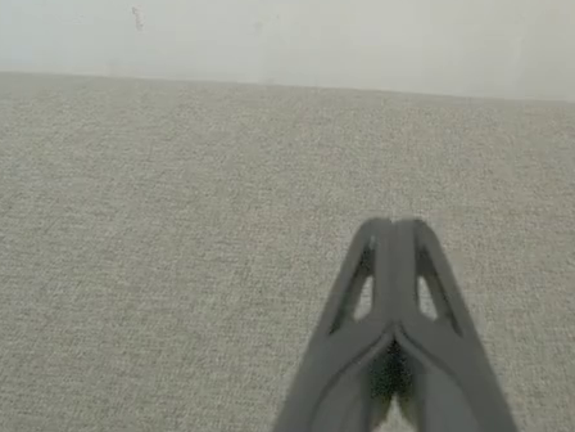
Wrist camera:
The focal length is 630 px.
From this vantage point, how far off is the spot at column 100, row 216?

30.2 centimeters.

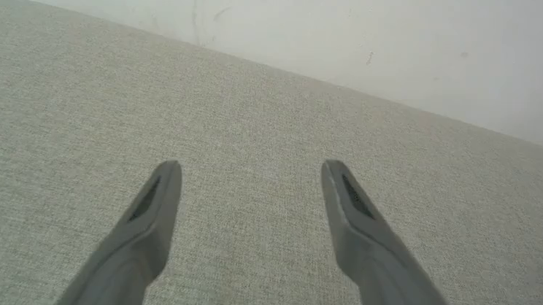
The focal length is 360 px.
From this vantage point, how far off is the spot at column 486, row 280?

22.7 centimeters.

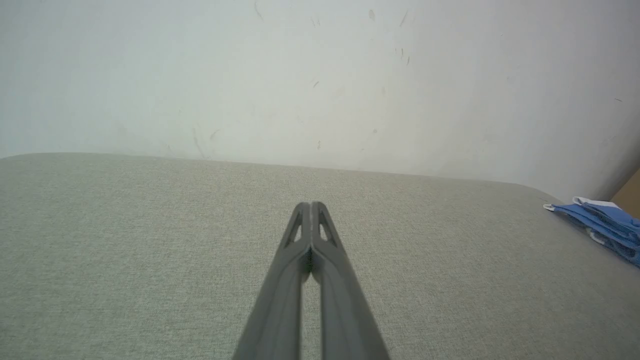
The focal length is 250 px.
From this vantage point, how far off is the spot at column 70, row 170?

31.9 centimeters.

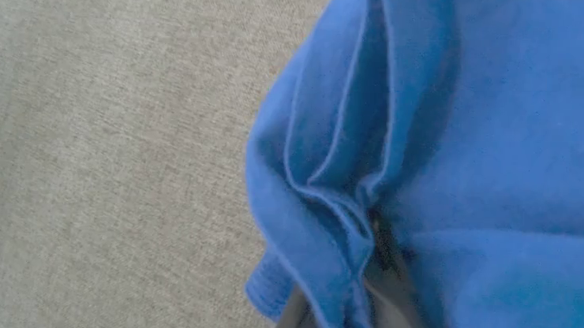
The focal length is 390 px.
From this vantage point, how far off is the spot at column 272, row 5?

14.8 centimeters.

